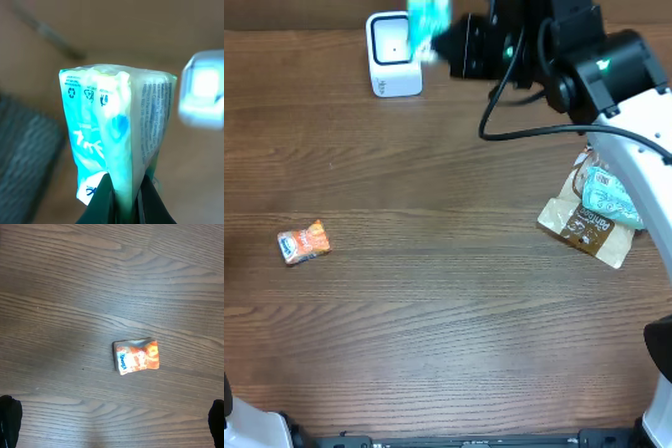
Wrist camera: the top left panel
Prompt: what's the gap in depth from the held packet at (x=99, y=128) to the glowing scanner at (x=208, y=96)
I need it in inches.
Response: 11.5 inches

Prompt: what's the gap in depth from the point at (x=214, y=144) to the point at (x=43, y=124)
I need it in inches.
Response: 7.7 inches

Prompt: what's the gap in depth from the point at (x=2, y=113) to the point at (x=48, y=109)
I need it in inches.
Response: 13.6 inches

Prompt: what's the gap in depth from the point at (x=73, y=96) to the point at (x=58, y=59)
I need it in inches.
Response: 33.5 inches

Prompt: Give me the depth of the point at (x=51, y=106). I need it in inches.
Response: 32.8 inches

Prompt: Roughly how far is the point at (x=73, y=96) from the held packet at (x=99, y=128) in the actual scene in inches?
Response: 0.8 inches

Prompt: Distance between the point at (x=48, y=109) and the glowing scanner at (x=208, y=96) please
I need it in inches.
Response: 25.2 inches

